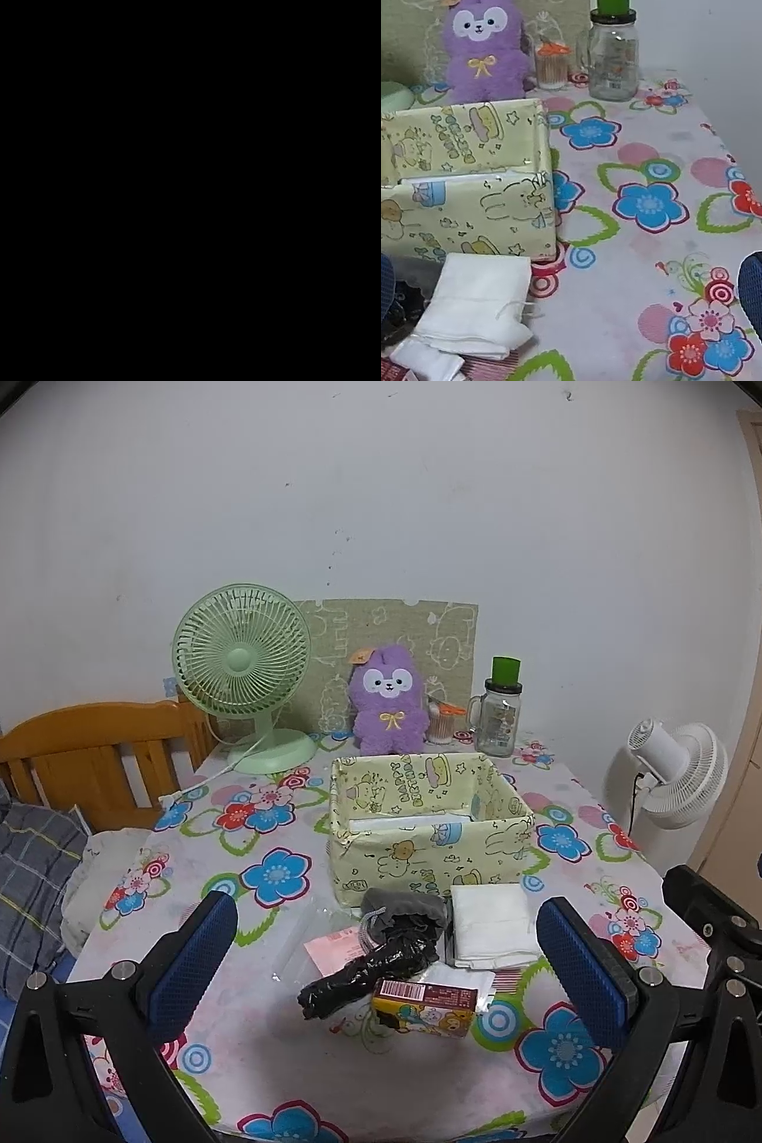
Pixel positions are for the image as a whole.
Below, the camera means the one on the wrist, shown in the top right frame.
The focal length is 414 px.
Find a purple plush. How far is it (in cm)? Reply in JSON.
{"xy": [481, 43], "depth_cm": 63.6}
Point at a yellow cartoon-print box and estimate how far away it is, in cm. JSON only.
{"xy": [450, 207], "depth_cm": 32.0}
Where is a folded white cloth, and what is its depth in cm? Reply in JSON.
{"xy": [480, 307], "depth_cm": 26.4}
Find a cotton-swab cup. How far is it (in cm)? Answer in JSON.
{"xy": [552, 63], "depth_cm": 69.0}
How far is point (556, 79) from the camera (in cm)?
71.4
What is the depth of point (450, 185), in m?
0.31
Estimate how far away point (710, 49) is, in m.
0.76
